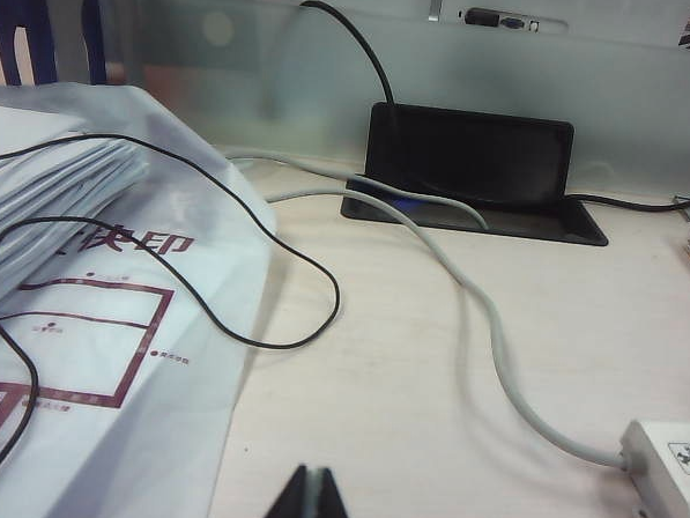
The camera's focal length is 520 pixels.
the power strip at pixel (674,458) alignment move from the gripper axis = 154 mm to the right / 120 mm down.
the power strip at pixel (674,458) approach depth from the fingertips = 109 mm.
